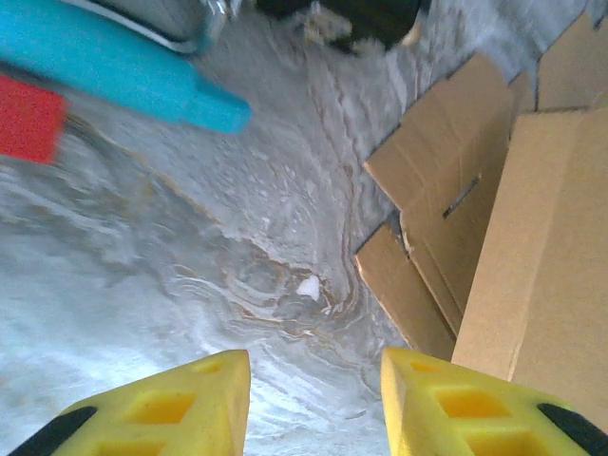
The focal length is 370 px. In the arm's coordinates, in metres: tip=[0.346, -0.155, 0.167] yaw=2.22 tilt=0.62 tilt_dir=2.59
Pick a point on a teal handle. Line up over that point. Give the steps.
Teal handle: at (51, 38)
Spot straight below the gripper: (170, 238)
Gap right in the image ~ -0.044 m
Gap up in the image ~ 0.095 m
Image right, in the arm's axes = (cos(yaw), sin(yaw)) = (cos(2.22), sin(2.22)) = (-0.605, 0.797)
Image up, in the arm's axes = (-sin(yaw), cos(yaw)) = (-0.797, -0.605)
Move = gap right * image right + gap up * image up = -0.044 * (-0.605, 0.797) + 0.095 * (-0.797, -0.605) = (-0.049, -0.093) m
Goal = tip + move = (0.346, -0.155) + (-0.049, -0.093) = (0.297, -0.248) m
Length of the move = sqrt((-0.049)**2 + (-0.093)**2) = 0.105 m
Already lined up (within 0.02 m)? 0.105 >= 0.02, so no
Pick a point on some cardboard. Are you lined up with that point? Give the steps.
Cardboard: at (533, 332)
Spot straight below the gripper: (170, 238)
Gap right in the image ~ 0.212 m
Gap up in the image ~ -0.075 m
Image right, in the arm's axes = (cos(yaw), sin(yaw)) = (cos(2.22), sin(2.22)) = (-0.605, 0.797)
Image up, in the arm's axes = (-sin(yaw), cos(yaw)) = (-0.797, -0.605)
Move = gap right * image right + gap up * image up = 0.212 * (-0.605, 0.797) + (-0.075) * (-0.797, -0.605) = (-0.068, 0.214) m
Goal = tip + move = (0.346, -0.155) + (-0.068, 0.214) = (0.278, 0.059) m
Length of the move = sqrt((-0.068)**2 + 0.214**2) = 0.225 m
Lined up (within 0.02 m)? 0.225 >= 0.02, so no
